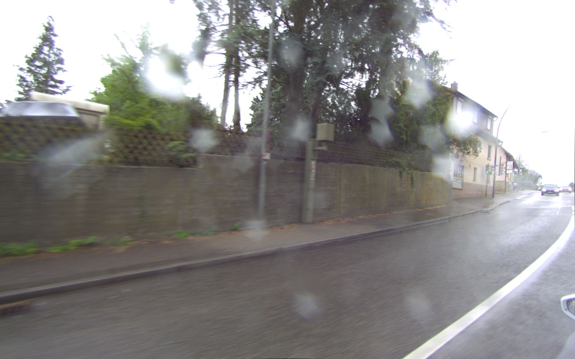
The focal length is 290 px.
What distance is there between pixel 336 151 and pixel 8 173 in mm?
8928

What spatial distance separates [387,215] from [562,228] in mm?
5566

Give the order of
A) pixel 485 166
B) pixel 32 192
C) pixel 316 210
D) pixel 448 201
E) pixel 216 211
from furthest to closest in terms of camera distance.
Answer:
pixel 485 166 → pixel 448 201 → pixel 316 210 → pixel 216 211 → pixel 32 192

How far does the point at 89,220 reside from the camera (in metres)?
5.87

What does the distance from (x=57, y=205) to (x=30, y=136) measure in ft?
4.28

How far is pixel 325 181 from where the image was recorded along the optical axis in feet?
34.9

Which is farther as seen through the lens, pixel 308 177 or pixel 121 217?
pixel 308 177

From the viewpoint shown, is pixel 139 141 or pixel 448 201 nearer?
pixel 139 141

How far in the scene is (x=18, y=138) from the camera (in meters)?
5.46

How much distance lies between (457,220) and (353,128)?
5.46 m

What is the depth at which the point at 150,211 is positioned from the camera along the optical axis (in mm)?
6627

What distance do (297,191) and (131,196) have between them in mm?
4886

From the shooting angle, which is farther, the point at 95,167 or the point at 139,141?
the point at 139,141

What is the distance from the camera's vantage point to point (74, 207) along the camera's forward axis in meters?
5.72

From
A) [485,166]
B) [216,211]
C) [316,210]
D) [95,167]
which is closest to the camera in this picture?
[95,167]

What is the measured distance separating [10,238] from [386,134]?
1471 cm

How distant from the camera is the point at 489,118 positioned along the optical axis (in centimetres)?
3069

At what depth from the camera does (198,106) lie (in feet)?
25.9

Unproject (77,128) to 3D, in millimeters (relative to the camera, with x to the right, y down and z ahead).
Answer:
(-4215, -1016, 5851)

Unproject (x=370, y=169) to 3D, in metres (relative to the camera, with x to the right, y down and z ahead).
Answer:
(3.42, -0.48, 12.58)

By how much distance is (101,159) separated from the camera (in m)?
6.12

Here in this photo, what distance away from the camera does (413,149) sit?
16.9m

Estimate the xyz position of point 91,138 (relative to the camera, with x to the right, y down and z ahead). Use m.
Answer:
(-4.01, -0.83, 5.96)
